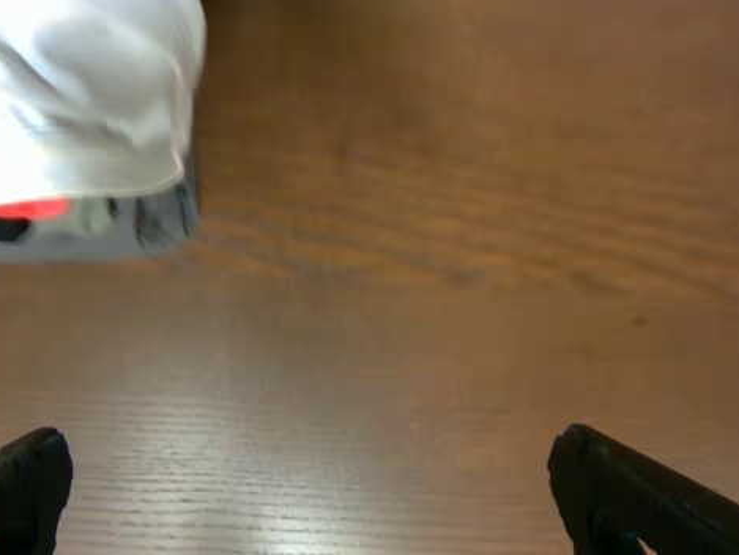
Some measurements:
You're trying to reach the white garment at (33, 79). Move left or right?
A: left
B: right

A

How far away along the pointing direction is the white garment at (33, 79) from the gripper fingertips?
A: 4.9 centimetres
B: 9.7 centimetres

B

